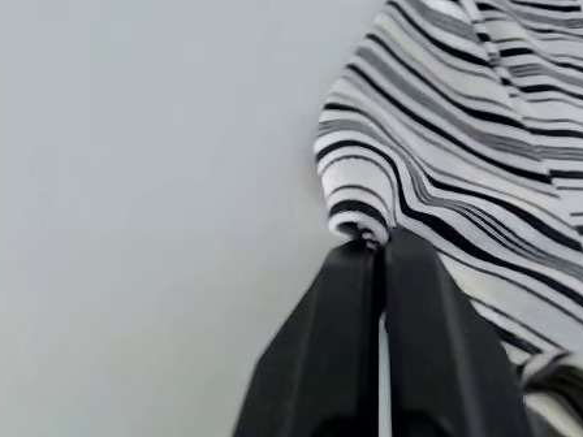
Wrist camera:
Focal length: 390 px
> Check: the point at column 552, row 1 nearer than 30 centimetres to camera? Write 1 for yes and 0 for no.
1
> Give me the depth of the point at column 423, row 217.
It's roughly 11.6 centimetres from the lens.
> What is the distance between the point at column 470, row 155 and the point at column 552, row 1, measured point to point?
Best guess: 13.8 centimetres.
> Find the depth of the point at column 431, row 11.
Estimated at 17.2 centimetres.
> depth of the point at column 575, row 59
Roughly 17.7 centimetres from the viewpoint.
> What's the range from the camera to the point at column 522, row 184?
I'd say 13.4 centimetres.
